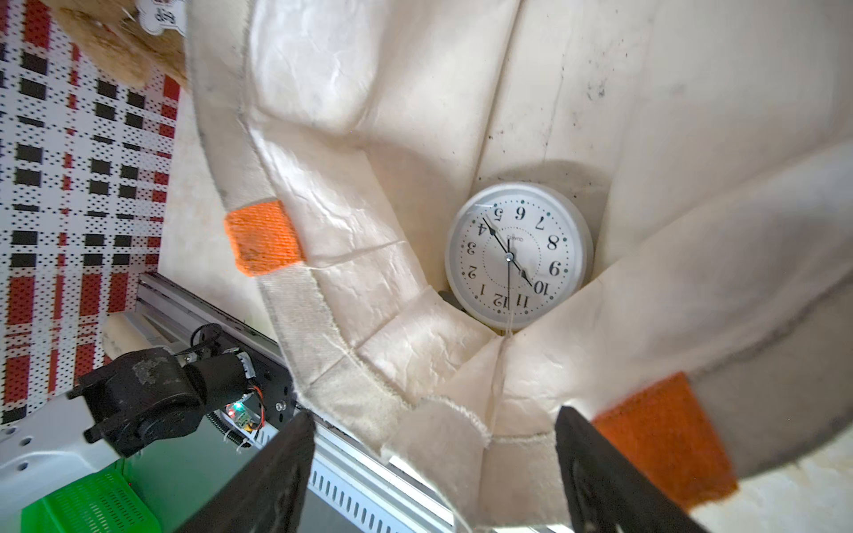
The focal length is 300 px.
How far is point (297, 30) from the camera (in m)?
0.168
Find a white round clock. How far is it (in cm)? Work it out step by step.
Location: (517, 256)
Endpoints: (454, 296), (574, 207)
Size in the image = sqrt((574 - 454)^2 + (296 - 207)^2) = 149 px
Actual size ≈ 10.7 cm
Depth = focal length * actual size / size in the image = 300 * 10.7 / 149 = 21.5 cm
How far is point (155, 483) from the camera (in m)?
0.506
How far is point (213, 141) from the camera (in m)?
0.163
